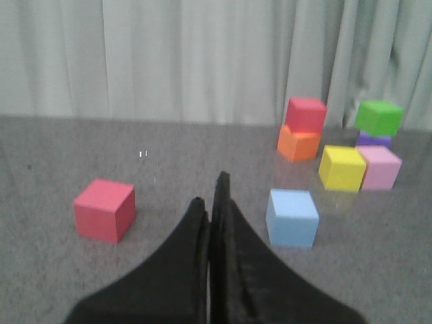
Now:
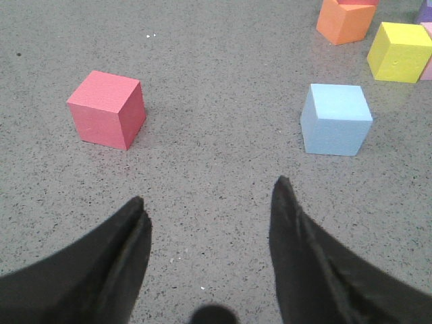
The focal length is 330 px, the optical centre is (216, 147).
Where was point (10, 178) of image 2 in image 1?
[13, 267]
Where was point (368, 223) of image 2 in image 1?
hidden
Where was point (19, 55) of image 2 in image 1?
[29, 166]
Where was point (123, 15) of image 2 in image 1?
[121, 137]
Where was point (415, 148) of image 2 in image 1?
[360, 243]
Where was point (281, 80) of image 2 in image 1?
[249, 188]
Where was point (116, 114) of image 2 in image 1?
[113, 212]
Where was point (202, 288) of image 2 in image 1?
out of view
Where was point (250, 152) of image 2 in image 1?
hidden
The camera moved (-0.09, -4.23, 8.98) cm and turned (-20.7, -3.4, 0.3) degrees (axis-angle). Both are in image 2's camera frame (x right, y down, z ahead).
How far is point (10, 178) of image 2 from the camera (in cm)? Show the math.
In image 1: (13, 267)
Lens distortion: small
Without the rotation = (13, 267) rotated by (20.7, 3.4, -0.3) degrees = (50, 142)
Disparity in x = 50 − 10 = 40 px
Pixels from centre = 50 − 216 = -166 px
Depth = (focal length × move right − pixels from centre × move ahead) ÷ disparity = (330 × (-0.09) − (-166) × 8.98) ÷ 40 = (-29.7 − (-1490.68)) ÷ 40 = 1460.98 ÷ 40 = 36.5 cm
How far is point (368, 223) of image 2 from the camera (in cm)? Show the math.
In image 1: hidden, so can't triangulate
Depth by eye ≈ 33.7 cm
